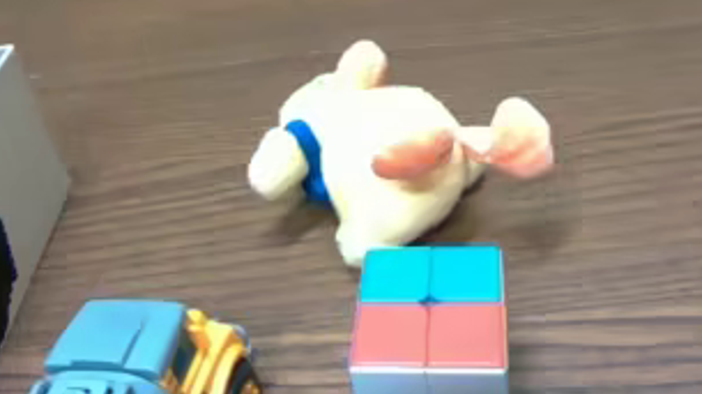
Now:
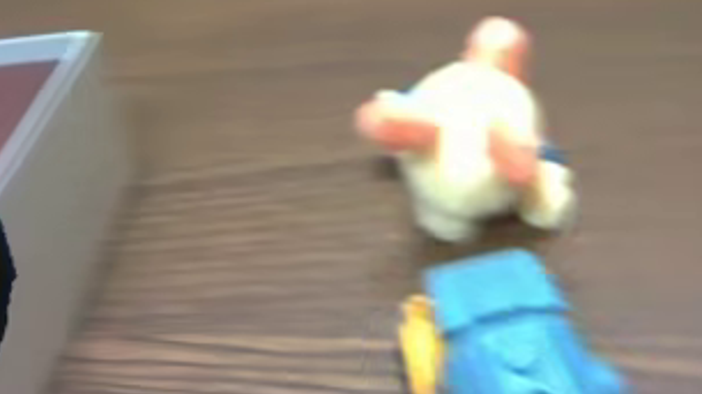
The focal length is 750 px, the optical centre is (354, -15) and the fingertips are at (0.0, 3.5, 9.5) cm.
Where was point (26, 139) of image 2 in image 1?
out of view
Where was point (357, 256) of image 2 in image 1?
[297, 252]
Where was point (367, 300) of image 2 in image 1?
[307, 295]
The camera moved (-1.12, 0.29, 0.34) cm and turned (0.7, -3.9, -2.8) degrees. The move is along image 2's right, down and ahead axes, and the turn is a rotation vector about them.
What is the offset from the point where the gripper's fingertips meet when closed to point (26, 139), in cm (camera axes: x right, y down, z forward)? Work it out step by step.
In image 1: out of view, so can't triangulate
Depth ~ 31.4 cm
Right of the camera ~ -13.9 cm
Down from the camera ~ 6.5 cm
Offset = (right, down, depth) - fingertips = (-13.9, 6.5, 31.4) - (0.0, 3.5, 9.5) = (-13.9, 3.0, 21.9) cm
Between the fingers? no
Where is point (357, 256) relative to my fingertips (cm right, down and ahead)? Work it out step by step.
In image 1: (297, 252)
Lens distortion: small, but the point shifts too little to triangulate reliably
Depth ~ 34.7 cm
Right of the camera = (x - centre x) * depth / focal length = (357 - 354) * 34.7 / 750 = 0.1 cm
Down from the camera = (y - centre y) * depth / focal length = (256 - (-15)) * 34.7 / 750 = 12.5 cm
Offset = (right, down, depth) - fingertips = (0.1, 12.5, 34.7) - (0.0, 3.5, 9.5) = (0.1, 9.0, 25.2) cm
Between the fingers? no
